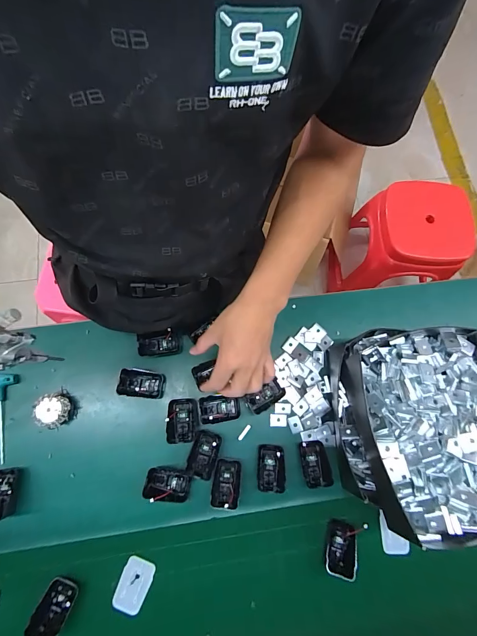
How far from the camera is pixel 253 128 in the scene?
223mm

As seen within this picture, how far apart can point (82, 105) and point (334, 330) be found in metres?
0.495

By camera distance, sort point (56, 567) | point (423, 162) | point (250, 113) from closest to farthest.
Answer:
point (250, 113)
point (56, 567)
point (423, 162)

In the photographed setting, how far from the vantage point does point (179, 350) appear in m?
0.554

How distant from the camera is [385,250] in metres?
0.974

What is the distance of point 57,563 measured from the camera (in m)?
0.494

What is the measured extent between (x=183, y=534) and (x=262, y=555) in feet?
0.446

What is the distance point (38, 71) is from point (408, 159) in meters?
1.857

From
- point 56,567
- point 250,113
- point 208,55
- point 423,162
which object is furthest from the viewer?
point 423,162

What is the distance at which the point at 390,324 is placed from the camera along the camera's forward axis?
1.952ft

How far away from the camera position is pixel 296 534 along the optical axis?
1.668 ft

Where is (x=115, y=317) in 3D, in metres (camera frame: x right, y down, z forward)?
(-0.181, 0.000, 0.459)

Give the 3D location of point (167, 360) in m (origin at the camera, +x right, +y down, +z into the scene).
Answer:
(-0.127, 0.075, 0.553)

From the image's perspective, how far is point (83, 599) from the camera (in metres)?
0.477

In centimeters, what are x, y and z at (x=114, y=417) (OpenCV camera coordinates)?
(-21.0, 16.8, 52.6)

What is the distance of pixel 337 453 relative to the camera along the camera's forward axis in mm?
525

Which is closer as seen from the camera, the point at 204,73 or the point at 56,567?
the point at 204,73

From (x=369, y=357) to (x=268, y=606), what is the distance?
1.349ft

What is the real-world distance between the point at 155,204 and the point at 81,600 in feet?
1.946

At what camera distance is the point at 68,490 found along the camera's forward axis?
491 millimetres

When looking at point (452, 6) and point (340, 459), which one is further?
point (340, 459)

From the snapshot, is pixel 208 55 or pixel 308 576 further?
pixel 308 576

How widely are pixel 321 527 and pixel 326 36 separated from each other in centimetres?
59.9
